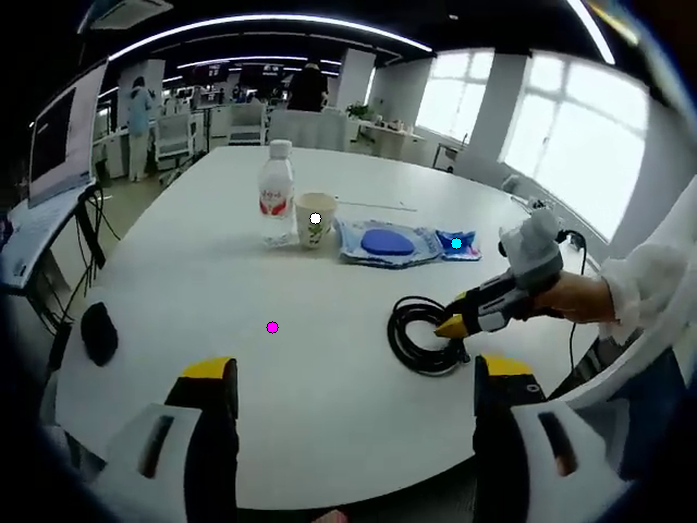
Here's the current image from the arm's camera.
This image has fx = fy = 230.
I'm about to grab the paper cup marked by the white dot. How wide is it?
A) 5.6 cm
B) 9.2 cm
A)
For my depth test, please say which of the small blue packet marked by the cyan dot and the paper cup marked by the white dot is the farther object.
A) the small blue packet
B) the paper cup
A)
